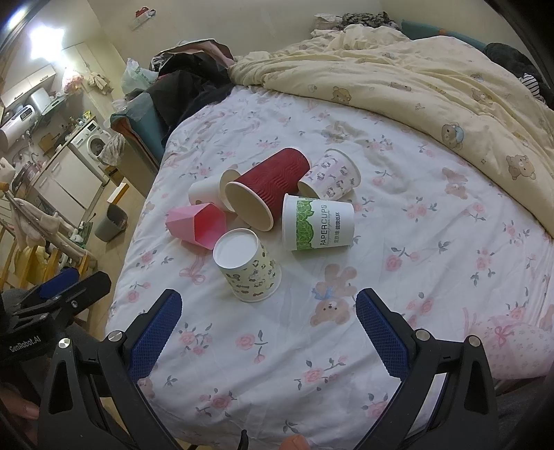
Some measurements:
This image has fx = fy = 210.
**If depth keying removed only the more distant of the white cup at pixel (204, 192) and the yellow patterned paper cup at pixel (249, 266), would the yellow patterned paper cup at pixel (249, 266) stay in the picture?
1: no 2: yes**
2: yes

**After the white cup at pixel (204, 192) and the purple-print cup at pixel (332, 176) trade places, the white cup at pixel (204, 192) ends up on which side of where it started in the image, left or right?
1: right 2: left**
1: right

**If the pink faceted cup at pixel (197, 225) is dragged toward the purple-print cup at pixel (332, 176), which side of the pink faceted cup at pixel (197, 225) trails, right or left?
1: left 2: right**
1: left

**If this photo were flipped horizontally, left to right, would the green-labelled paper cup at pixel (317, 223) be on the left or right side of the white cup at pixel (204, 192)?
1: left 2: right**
1: left

